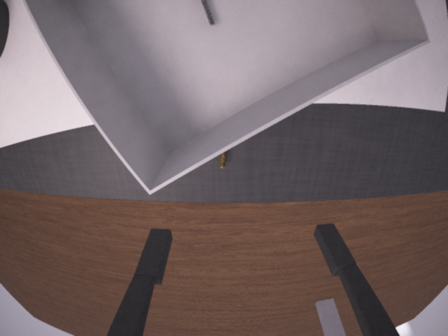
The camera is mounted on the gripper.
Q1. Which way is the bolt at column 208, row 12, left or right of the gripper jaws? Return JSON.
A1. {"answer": "left"}

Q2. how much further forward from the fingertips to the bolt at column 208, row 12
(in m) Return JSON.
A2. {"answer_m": 0.086}

